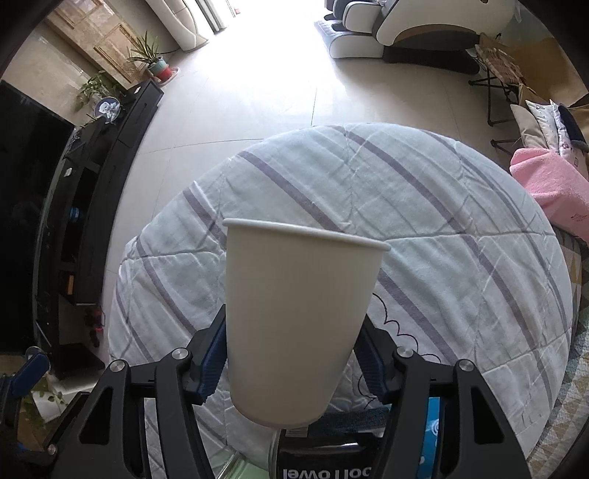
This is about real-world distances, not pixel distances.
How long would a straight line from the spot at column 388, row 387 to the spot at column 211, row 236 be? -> 0.150 metres
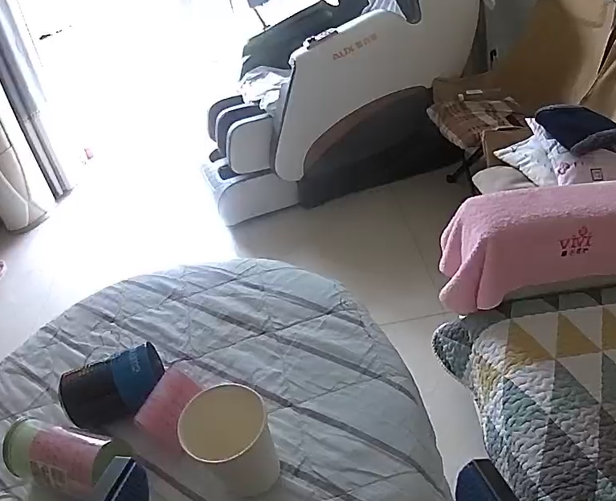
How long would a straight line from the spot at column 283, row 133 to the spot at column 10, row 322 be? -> 1.416 metres
